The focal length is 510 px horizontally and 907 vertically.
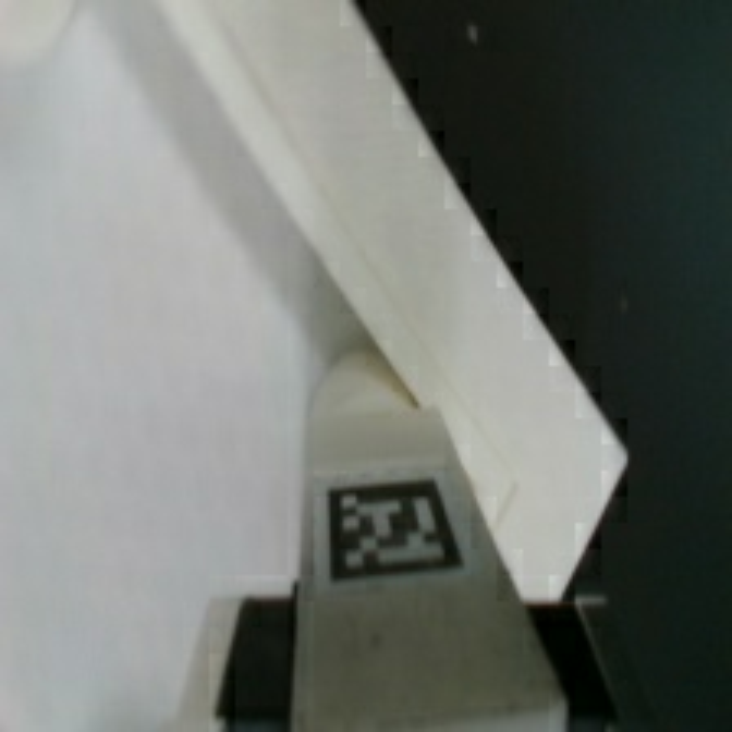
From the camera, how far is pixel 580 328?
151 mm

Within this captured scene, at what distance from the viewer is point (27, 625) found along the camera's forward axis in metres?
0.145

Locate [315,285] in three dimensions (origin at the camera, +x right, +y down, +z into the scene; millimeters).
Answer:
(-15, -11, 139)

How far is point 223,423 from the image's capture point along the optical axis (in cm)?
14.2

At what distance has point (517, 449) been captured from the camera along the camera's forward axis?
0.123 metres

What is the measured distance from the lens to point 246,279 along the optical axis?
0.137 meters

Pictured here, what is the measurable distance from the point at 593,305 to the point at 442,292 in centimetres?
5.9

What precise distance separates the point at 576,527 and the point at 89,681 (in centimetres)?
13.6

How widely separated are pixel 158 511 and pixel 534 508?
100 mm

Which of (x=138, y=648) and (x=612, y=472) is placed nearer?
(x=612, y=472)

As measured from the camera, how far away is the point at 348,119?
11.0cm

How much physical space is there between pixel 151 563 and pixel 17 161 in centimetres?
6.8

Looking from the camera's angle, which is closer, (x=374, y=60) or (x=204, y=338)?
(x=374, y=60)

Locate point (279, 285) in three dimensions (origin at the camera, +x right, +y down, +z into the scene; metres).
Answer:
(-0.025, -0.011, 0.138)

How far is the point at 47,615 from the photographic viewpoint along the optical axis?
145 mm

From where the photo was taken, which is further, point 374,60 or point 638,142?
point 638,142

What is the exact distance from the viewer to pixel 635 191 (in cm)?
14.7

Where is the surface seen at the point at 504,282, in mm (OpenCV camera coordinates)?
(30, -10, 117)

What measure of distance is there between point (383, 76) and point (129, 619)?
110mm

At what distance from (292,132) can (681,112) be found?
0.362ft

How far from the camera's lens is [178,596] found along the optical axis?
147mm
